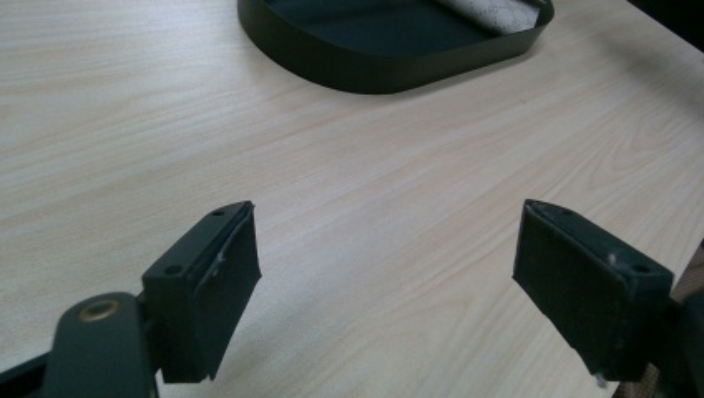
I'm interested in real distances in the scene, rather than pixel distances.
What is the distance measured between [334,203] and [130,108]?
0.11 m

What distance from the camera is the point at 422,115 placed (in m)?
0.23

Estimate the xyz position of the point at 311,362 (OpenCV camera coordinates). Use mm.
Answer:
(-16, 62, 136)

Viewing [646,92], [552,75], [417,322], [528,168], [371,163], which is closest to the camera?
[417,322]

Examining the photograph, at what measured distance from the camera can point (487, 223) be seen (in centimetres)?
20.0

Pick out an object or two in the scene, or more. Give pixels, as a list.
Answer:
- brass-coloured ring (100, 312)

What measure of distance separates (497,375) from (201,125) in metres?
0.18

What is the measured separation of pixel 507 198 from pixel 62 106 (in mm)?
235

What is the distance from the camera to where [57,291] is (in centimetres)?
12.6

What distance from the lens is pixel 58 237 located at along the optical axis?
13.6 centimetres

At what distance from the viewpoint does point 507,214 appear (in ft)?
0.68

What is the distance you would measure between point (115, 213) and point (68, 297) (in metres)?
0.04

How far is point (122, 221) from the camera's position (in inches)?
5.73

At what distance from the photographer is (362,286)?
6.26 inches

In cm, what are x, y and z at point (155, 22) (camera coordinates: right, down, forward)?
(-11.7, -10.5, 21.2)

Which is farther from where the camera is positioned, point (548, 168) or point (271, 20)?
point (548, 168)

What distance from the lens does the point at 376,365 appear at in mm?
142

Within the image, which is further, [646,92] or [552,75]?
[646,92]
